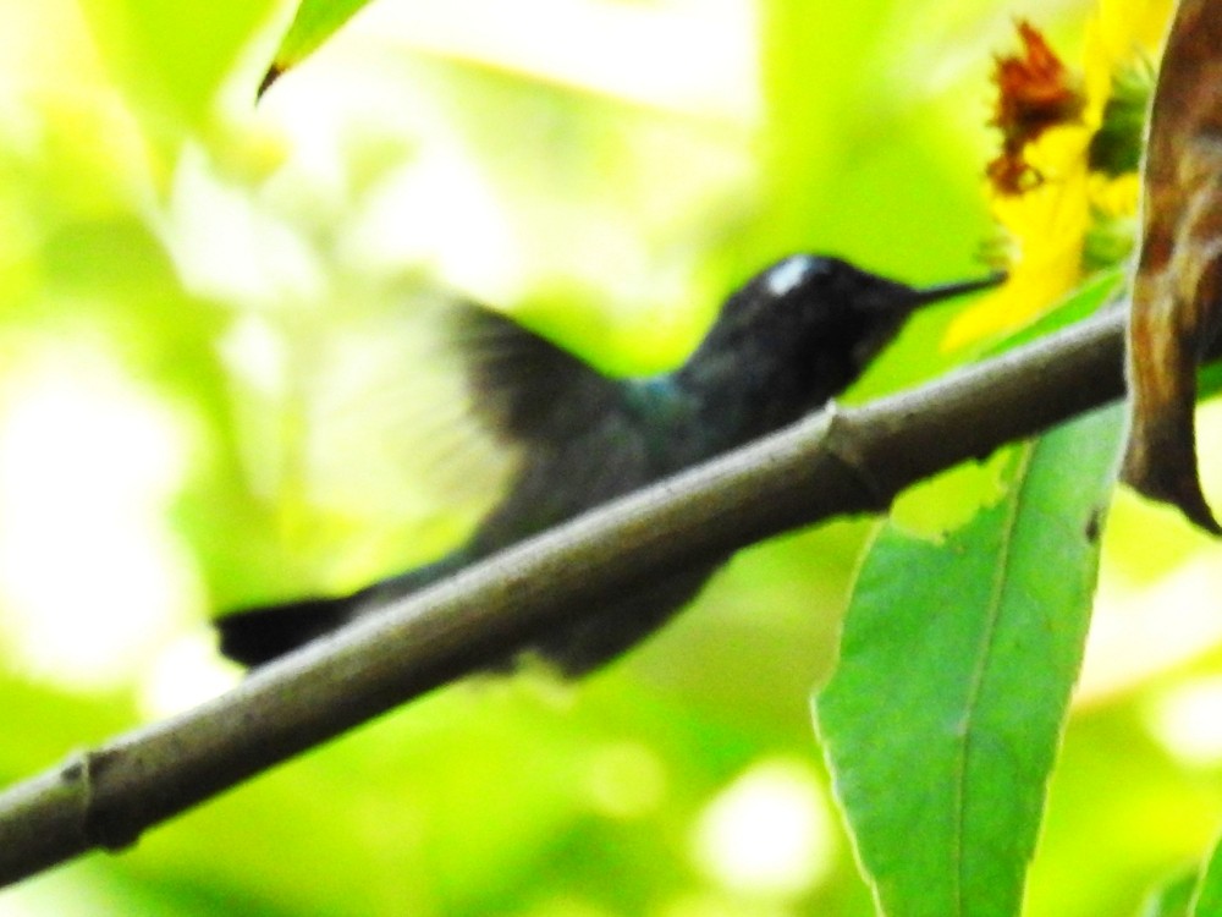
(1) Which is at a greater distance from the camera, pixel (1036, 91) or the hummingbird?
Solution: The hummingbird is deeper.
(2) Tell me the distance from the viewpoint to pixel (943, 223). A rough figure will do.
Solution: I'd say 34 cm.
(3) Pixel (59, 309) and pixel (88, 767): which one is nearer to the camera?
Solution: It looks like pixel (88, 767) is nearer.
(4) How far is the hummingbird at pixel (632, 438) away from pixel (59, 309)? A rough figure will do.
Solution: The distance is about 11 cm.
